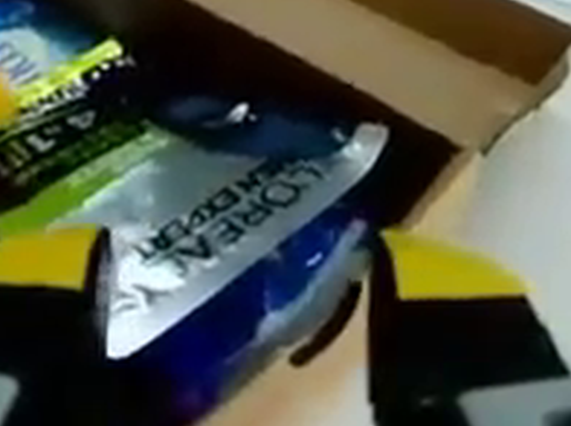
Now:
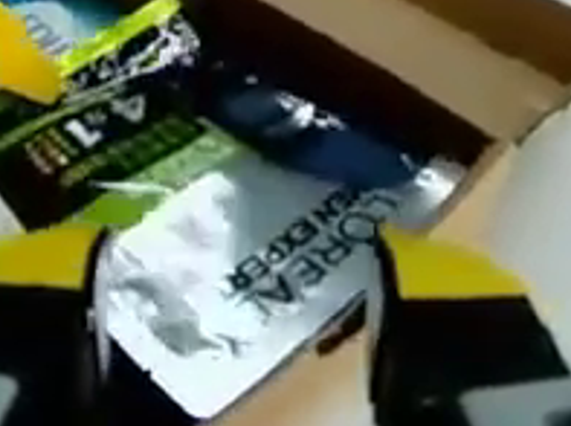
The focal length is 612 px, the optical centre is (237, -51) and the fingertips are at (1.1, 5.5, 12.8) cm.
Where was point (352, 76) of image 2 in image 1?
[316, 91]
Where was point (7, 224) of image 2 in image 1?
out of view
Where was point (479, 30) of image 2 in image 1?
[447, 37]
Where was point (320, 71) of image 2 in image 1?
[285, 86]
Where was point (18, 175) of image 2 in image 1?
out of view
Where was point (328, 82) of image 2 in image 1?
[293, 97]
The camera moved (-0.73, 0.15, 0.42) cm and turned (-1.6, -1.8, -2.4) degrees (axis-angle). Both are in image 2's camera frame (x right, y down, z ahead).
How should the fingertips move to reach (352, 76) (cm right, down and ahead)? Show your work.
Same point in image 1: (316, 91)
Lens distortion: small
Corrected for the turn = (316, 91) rotated by (1.6, 1.8, 2.4) degrees = (329, 77)
Parallax in x = 329 - 352 = -23 px
Pixels from centre = 329 - 237 = 92 px
Depth = (focal length * move right - pixels from centre * move ahead) / parallax = (612 * (-0.73) - 92 * 0.42) / (-23) = (-446.76 - 38.64) / (-23) = -485.4 / (-23) = 21.1 cm
Right of the camera ~ 4.1 cm
Down from the camera ~ 4.5 cm
Offset = (right, down, depth) - fingertips = (4.1, 4.5, 21.1) - (1.1, 5.5, 12.8) = (3.0, -1.0, 8.3) cm
Is that point where the fingertips would close? no
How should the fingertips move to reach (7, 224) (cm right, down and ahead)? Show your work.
Same point in image 1: out of view, so can't triangulate
Depth by eye ~ 16.8 cm
Right of the camera ~ -7.2 cm
Down from the camera ~ 8.6 cm
Offset = (right, down, depth) - fingertips = (-7.2, 8.6, 16.8) - (1.1, 5.5, 12.8) = (-8.3, 3.1, 4.0) cm
Is that point where the fingertips would close? no
